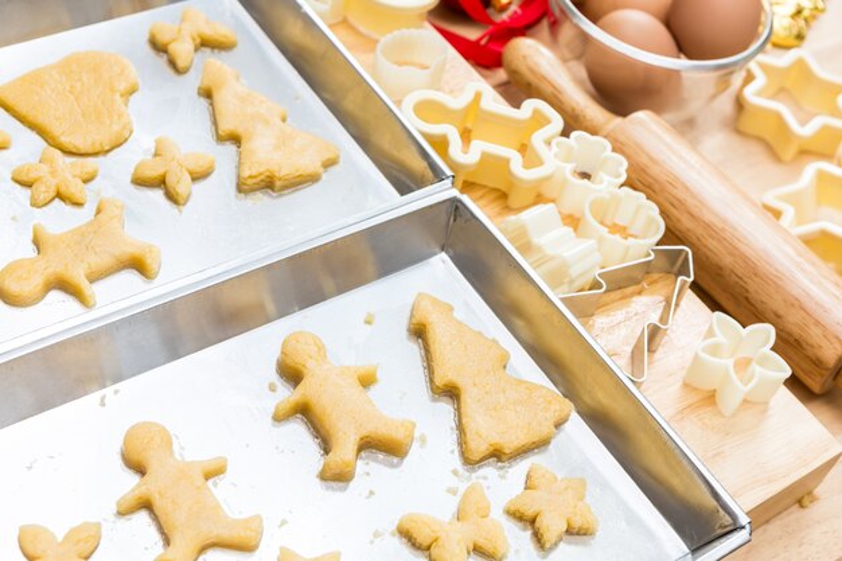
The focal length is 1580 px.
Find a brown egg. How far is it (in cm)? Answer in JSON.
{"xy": [630, 71], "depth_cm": 76.6}
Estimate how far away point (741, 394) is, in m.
0.649
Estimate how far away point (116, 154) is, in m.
0.685
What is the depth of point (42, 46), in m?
0.721
